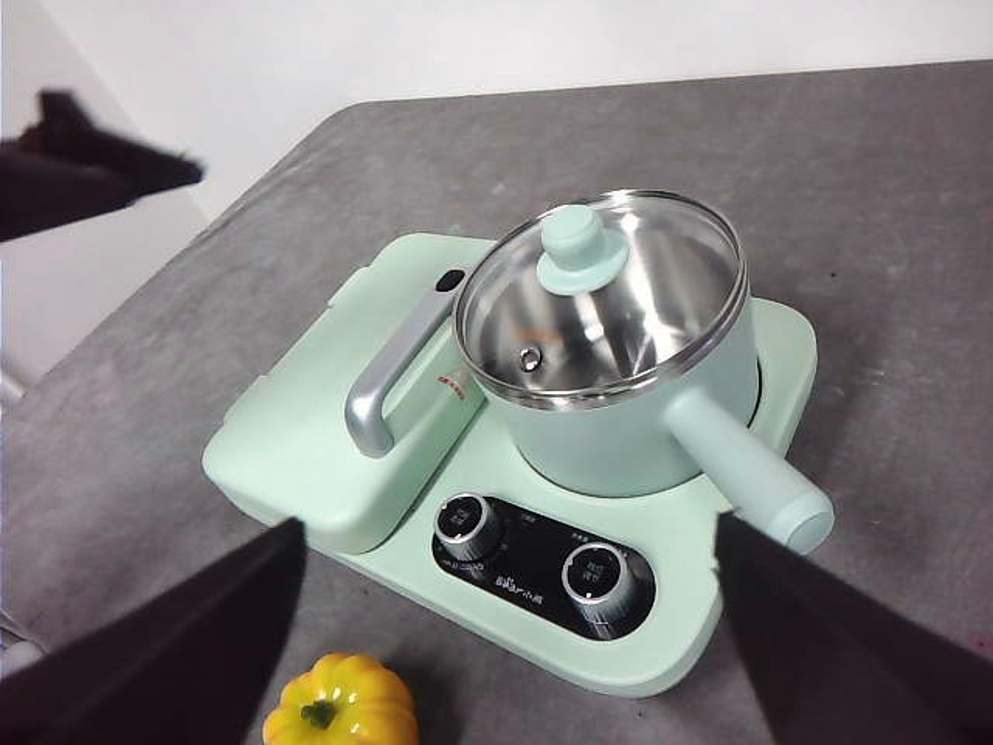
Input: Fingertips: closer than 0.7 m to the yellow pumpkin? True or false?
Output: True
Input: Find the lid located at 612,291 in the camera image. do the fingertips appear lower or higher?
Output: Lower
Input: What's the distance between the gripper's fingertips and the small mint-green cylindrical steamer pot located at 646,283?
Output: About 0.252 m
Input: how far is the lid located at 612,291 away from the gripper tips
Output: About 0.241 m
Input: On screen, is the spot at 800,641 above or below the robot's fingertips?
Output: Below
